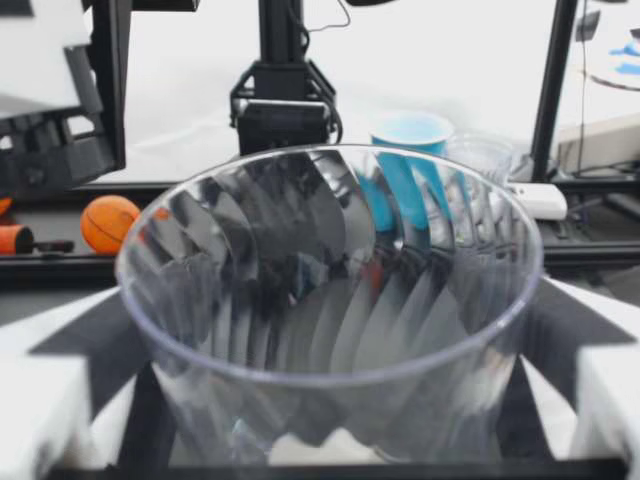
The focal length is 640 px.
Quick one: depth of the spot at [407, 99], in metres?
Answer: Close to 0.856 m.
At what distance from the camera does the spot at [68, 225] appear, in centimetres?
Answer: Roughly 72.6 cm.
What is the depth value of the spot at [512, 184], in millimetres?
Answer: Roughly 782 mm.
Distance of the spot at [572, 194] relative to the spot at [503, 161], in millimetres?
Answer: About 168 mm.
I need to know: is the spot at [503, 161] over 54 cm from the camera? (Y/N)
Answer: Y
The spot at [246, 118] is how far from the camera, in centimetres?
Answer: 57.1 cm, roughly.
